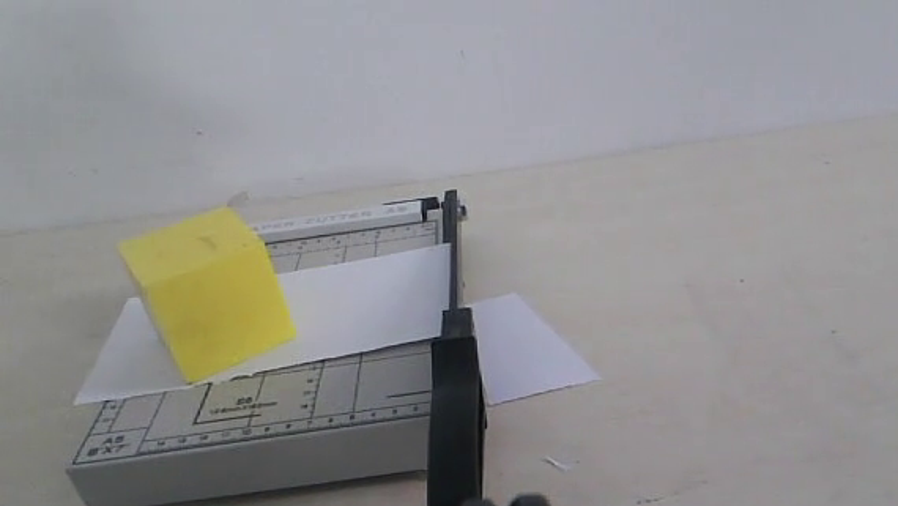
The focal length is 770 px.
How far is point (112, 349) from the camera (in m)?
0.445
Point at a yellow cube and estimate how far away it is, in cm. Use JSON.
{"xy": [208, 284], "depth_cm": 38.8}
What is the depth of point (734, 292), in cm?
48.0
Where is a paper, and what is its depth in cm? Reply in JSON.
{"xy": [526, 361], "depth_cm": 44.9}
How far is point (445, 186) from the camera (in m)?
0.663
